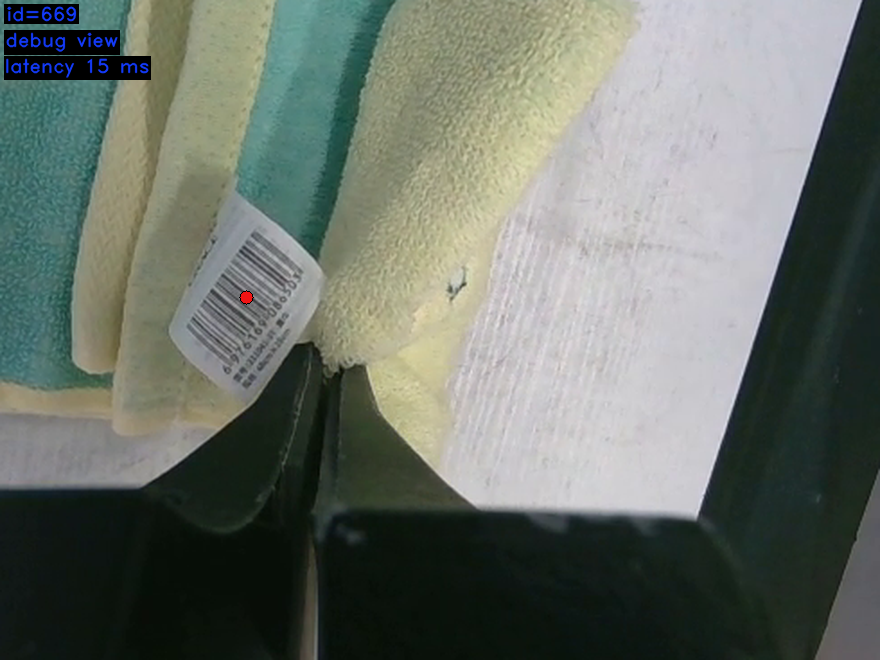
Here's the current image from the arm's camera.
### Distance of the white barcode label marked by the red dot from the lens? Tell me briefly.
13.1 centimetres, roughly.

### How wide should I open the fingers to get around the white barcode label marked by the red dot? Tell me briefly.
2.4 centimetres

